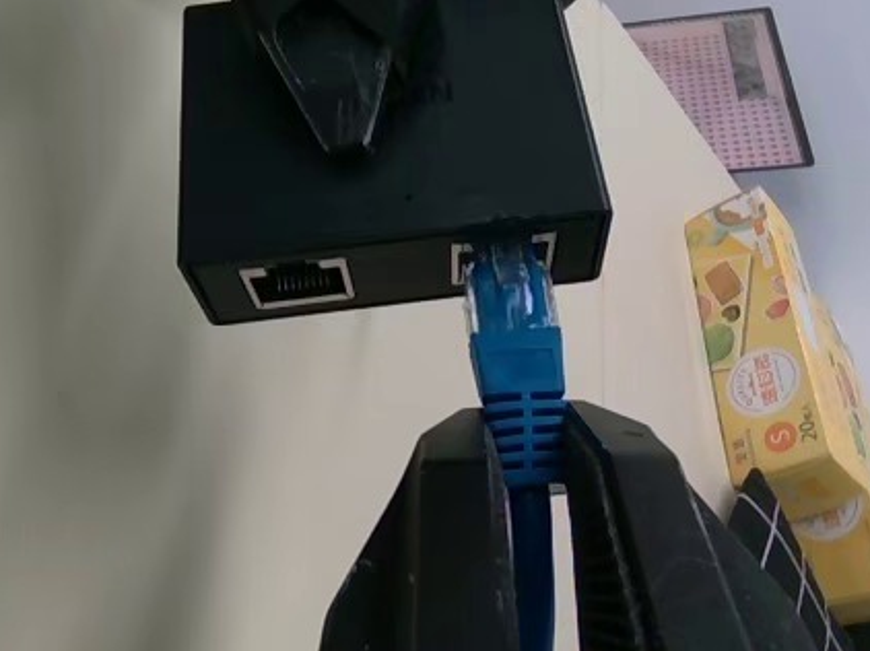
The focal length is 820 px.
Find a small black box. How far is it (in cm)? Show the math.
Position in the image: (291, 229)
Edges: (181, 168), (589, 122)
Size in the image = sqrt((589 - 181)^2 + (168 - 122)^2) = 411 px
True size: about 6.0 cm
Distance from the camera = focal length * true size / size in the image = 820 * 6.0 / 411 = 12.0 cm
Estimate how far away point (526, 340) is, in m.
0.100
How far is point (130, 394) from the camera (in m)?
0.190
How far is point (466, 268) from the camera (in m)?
0.120
